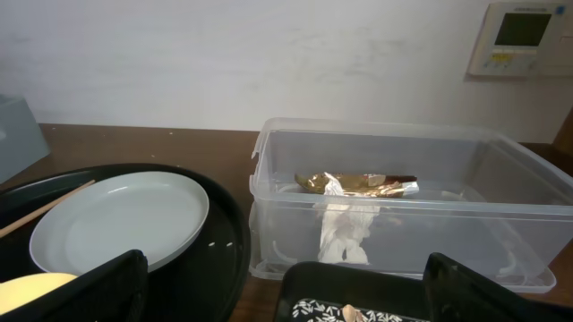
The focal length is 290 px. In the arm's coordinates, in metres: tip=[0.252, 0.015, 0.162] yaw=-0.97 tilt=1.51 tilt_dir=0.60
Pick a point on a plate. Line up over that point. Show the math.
Plate: pixel (126, 224)
Where the gripper would land: below the picture
Error right in the picture ≈ -0.188 m
Error up in the picture ≈ 0.204 m
Picture right, in the arm's axes = (cos(yaw), sin(yaw)) = (cos(-0.97), sin(-0.97)) = (0.565, -0.825)
Picture up, in the arm's axes = (-sin(yaw), cos(yaw)) = (0.825, 0.565)
Move = error right · picture right + error up · picture up = -0.188 · (0.565, -0.825) + 0.204 · (0.825, 0.565) = (0.062, 0.270) m
New position = tip + move = (0.252, 0.015) + (0.062, 0.270) = (0.314, 0.285) m
Distance to move = √(0.062² + 0.270²) = 0.277 m
Lined up before moving (within 0.02 m)? 0.277 ≥ 0.02, so no
